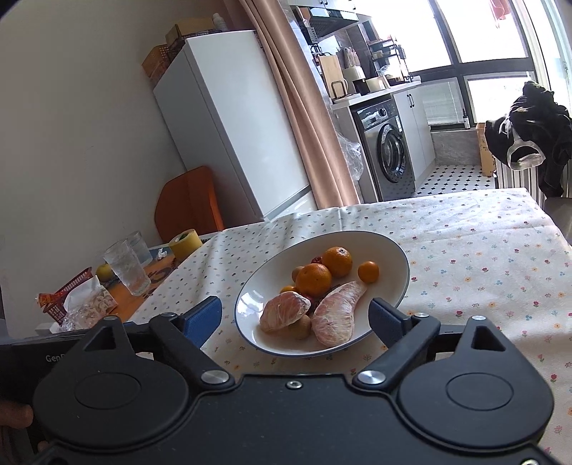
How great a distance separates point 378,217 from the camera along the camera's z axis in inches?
17.51

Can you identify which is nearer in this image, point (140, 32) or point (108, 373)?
point (108, 373)

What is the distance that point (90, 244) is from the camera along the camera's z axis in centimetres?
103.5

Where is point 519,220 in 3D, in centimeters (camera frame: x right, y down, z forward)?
(31.9, -2.2, 27.5)

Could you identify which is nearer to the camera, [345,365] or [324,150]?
[345,365]

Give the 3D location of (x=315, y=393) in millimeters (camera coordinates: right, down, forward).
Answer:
(5, 35, 52)

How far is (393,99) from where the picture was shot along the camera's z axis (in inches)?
68.76

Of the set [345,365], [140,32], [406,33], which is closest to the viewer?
[345,365]

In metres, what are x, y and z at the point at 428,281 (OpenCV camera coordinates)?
(0.152, 0.051, 0.271)

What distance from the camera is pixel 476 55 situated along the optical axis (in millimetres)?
1536

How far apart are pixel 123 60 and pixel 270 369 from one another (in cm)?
163.7

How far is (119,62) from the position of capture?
1.002 metres

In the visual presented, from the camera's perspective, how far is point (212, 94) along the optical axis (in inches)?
35.57

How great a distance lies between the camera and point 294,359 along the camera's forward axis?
0.250 m

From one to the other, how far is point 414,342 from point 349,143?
147.2 cm

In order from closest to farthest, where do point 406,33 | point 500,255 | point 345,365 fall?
point 345,365 < point 500,255 < point 406,33

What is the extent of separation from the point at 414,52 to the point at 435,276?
2.728 metres

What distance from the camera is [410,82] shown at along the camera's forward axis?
6.648 feet

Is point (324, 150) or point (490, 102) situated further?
point (490, 102)

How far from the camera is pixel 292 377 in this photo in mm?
58

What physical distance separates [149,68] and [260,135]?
77.5cm

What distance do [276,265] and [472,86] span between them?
2.637 meters

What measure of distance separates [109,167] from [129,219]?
11.46 inches
